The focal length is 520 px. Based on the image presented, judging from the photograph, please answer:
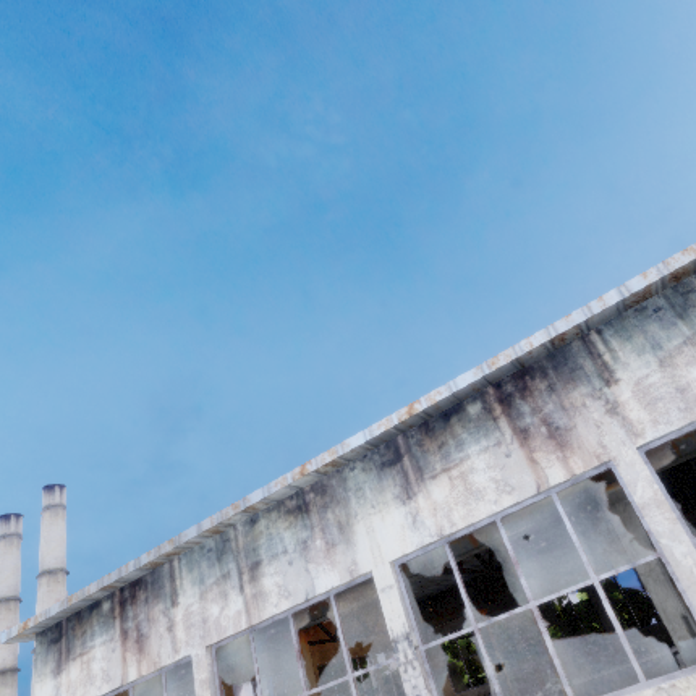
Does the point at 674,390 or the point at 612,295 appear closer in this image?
the point at 674,390

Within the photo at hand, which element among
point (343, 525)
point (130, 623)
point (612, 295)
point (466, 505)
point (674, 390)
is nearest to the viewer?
point (674, 390)

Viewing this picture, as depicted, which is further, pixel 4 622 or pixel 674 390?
pixel 4 622

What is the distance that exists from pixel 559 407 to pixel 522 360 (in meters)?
0.90

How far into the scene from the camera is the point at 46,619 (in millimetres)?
11519

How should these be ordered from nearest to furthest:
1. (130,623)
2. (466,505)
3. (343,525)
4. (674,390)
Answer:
(674,390) → (466,505) → (343,525) → (130,623)

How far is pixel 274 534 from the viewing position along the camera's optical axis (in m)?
9.45

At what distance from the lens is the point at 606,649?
2004 centimetres

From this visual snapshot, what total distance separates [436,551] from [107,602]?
7.09 metres

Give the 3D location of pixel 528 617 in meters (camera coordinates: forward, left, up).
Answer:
(29.39, -11.09, -16.60)

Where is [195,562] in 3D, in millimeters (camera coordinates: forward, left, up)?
(10292, 2965, -4288)

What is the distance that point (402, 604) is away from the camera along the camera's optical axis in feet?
24.9

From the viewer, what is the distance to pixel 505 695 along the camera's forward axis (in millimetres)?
17823

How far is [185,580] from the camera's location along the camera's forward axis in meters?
10.3

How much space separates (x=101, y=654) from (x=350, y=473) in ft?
22.2

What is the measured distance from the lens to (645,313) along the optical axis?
7191 mm

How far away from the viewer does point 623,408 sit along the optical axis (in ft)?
22.5

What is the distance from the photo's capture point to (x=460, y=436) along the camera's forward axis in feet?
26.6

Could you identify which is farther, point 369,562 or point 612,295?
point 369,562

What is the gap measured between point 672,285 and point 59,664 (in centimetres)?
1402

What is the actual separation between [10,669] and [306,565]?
5337 centimetres

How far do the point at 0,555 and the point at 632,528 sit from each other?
199 ft

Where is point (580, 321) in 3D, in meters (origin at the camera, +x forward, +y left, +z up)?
(7.26, -3.40, 0.36)
